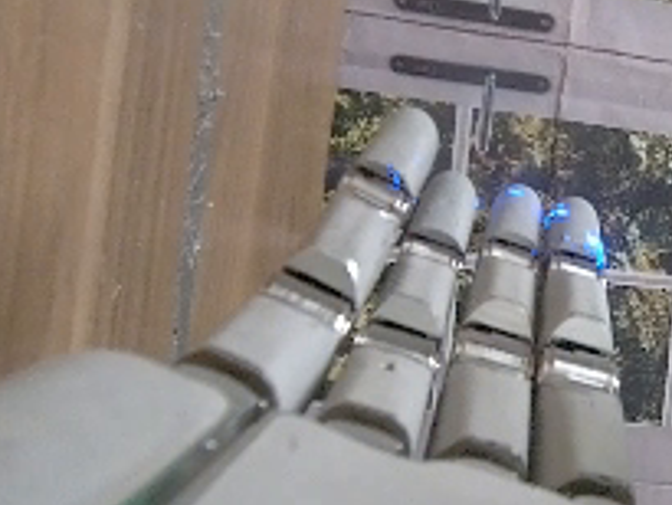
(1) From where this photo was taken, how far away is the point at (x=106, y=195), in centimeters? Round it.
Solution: 28
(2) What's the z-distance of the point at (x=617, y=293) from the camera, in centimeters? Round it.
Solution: 58
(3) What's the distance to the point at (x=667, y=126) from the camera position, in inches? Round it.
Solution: 22
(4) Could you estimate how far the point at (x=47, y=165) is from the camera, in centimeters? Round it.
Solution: 25
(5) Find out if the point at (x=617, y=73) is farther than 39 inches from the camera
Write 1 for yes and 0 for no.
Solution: 0
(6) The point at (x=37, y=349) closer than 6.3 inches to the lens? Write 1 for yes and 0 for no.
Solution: 0
